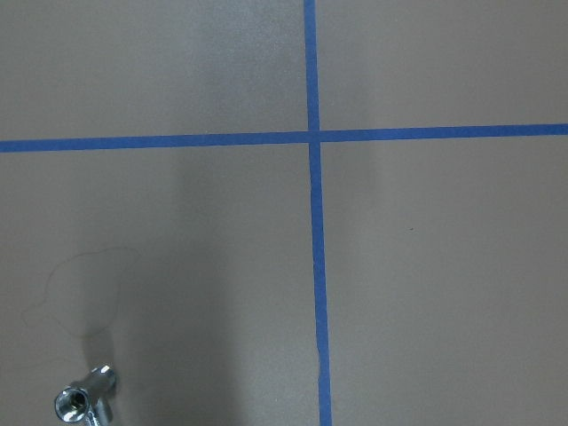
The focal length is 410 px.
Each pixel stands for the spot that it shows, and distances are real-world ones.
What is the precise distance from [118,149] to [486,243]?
0.329 metres

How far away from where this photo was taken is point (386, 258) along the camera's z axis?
1.160ft

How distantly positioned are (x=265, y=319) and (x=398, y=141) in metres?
0.192

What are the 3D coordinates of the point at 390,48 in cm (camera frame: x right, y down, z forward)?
(9.4, -14.5, 36.2)

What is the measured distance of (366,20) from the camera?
363 mm

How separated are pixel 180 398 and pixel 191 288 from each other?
0.091 meters

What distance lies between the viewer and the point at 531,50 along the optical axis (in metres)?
0.367

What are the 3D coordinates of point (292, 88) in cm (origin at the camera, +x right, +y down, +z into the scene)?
(0.7, -10.8, 35.7)

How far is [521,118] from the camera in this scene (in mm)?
364

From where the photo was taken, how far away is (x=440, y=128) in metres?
0.361

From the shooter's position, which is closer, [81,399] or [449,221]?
[81,399]

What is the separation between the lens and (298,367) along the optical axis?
1.136 feet

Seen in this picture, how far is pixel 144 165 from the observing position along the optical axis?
35.0 cm

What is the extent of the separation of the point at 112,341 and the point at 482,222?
0.332 meters

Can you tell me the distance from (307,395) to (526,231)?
0.238 m

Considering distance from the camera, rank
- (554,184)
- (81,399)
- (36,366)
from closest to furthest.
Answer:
(81,399) < (36,366) < (554,184)

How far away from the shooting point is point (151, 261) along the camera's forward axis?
346 mm

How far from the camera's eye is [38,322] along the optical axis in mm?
340

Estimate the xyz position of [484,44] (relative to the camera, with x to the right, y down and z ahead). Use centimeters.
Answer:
(17.9, -14.9, 36.6)

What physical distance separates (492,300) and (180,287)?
26.8cm

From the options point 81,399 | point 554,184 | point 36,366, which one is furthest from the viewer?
point 554,184

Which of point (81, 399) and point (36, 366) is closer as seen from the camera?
point (81, 399)
